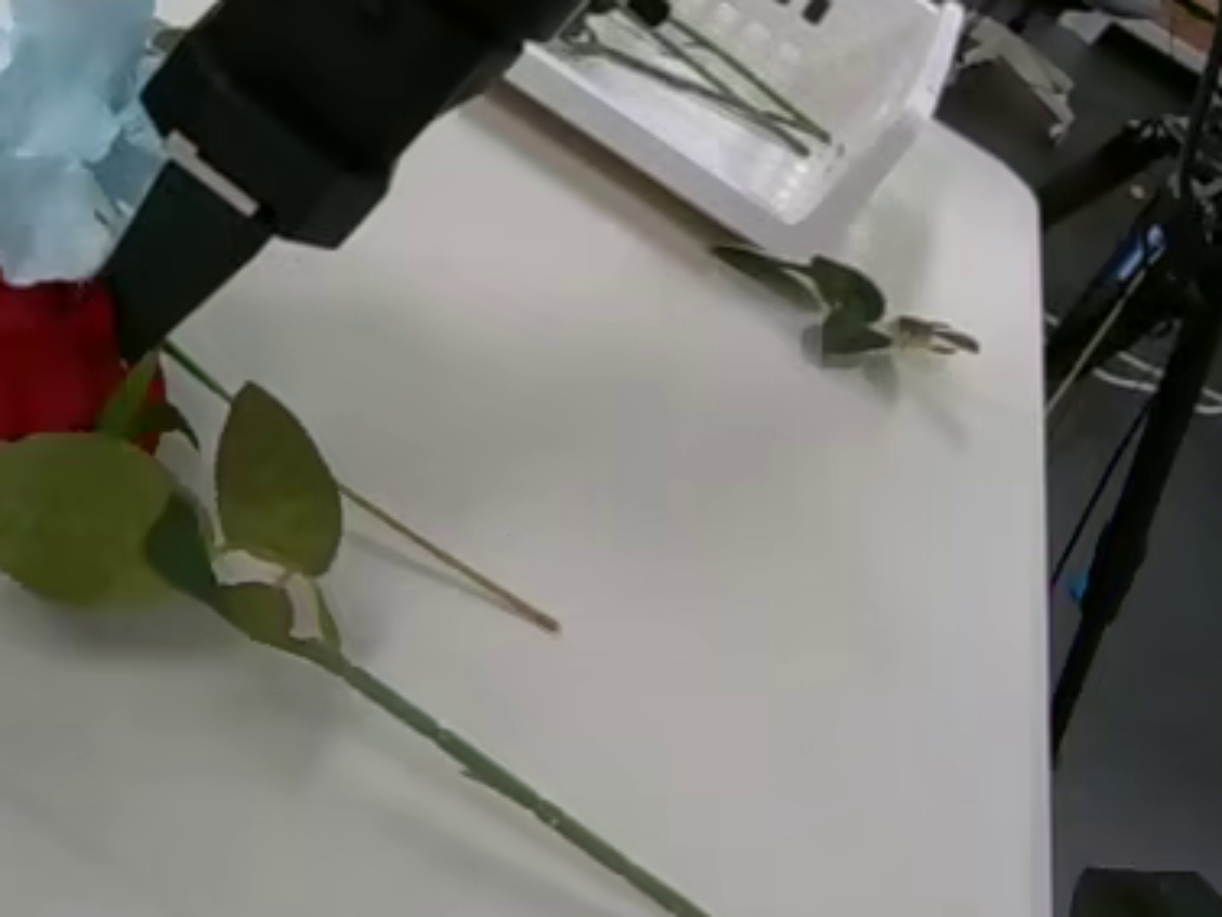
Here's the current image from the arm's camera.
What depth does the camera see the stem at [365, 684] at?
36.4 centimeters.
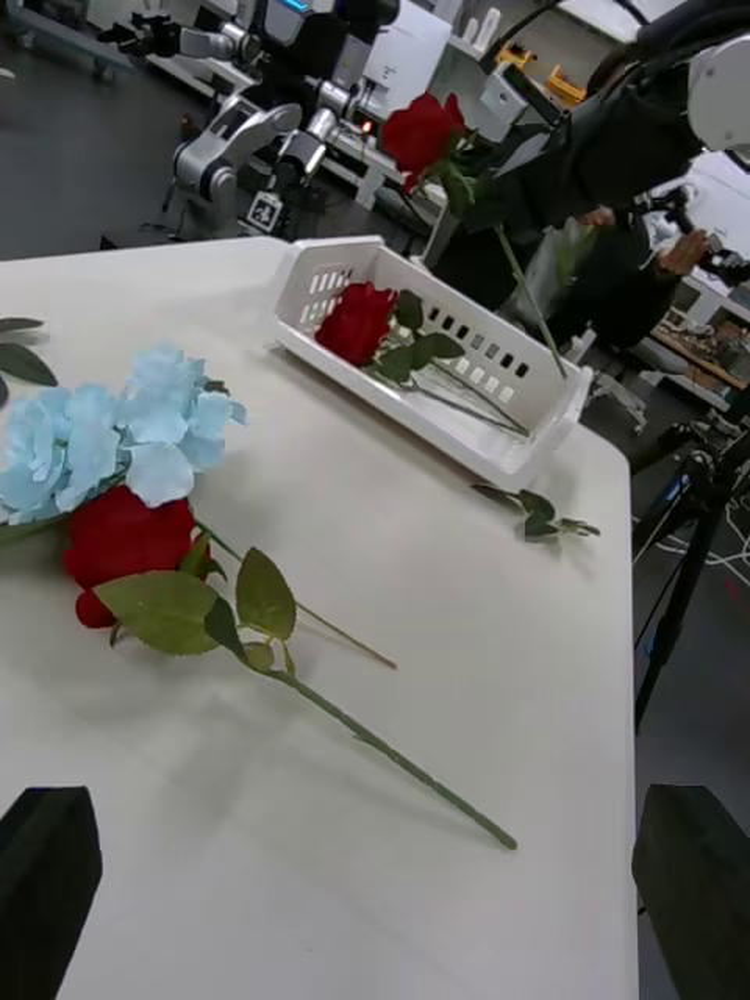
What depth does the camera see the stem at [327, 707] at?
35.2 centimeters.
